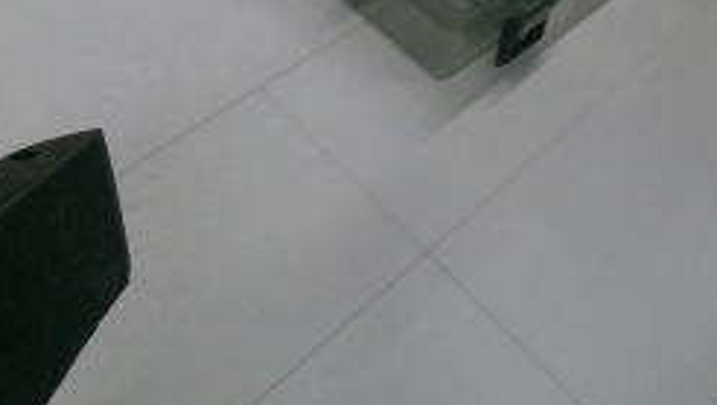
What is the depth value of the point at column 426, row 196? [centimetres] 23.1 cm
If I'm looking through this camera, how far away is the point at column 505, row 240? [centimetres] 22.5 cm
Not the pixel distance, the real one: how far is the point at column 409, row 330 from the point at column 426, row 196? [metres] 0.051 m
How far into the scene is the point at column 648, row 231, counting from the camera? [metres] 0.232 m
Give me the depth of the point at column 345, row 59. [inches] 10.2 in
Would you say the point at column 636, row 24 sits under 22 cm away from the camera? no
